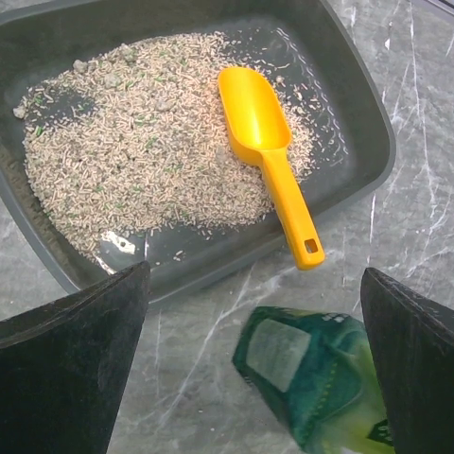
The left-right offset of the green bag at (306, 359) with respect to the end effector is 3.2 cm to the right.
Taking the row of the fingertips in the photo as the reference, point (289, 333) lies below it.
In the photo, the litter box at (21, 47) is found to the left of the gripper.
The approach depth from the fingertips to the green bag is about 1.3 cm.
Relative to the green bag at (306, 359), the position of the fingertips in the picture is higher.
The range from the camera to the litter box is 30.2 cm.
